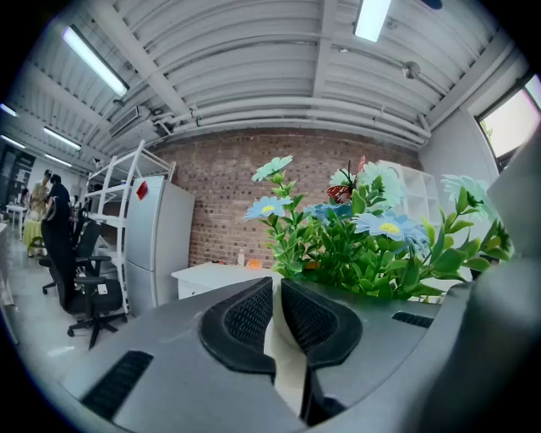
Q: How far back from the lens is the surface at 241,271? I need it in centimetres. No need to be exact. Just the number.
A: 110
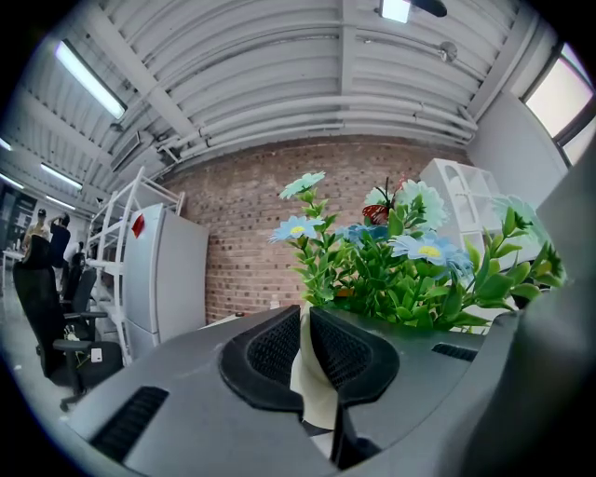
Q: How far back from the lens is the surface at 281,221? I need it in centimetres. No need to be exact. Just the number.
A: 120
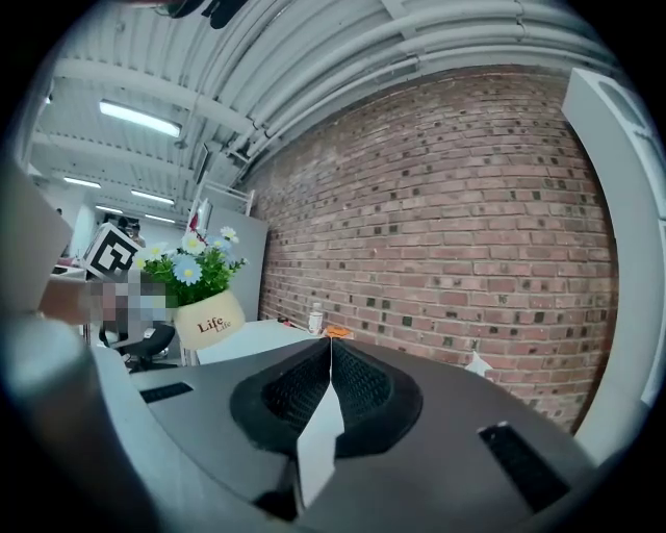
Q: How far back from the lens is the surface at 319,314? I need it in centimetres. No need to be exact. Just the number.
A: 82
